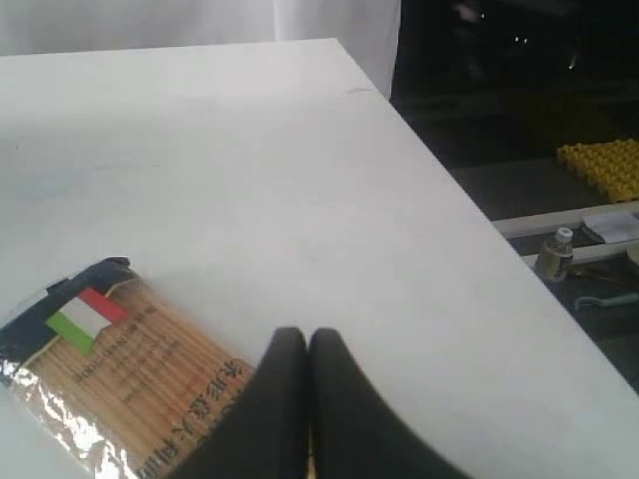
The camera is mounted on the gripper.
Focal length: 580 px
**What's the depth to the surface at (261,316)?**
35.7 cm

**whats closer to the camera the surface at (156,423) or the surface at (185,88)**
the surface at (156,423)

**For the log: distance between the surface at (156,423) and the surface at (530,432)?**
18.8 cm

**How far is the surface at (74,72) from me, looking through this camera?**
62.5 cm

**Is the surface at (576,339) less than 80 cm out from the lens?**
yes

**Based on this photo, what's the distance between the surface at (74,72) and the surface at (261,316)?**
42.4 cm

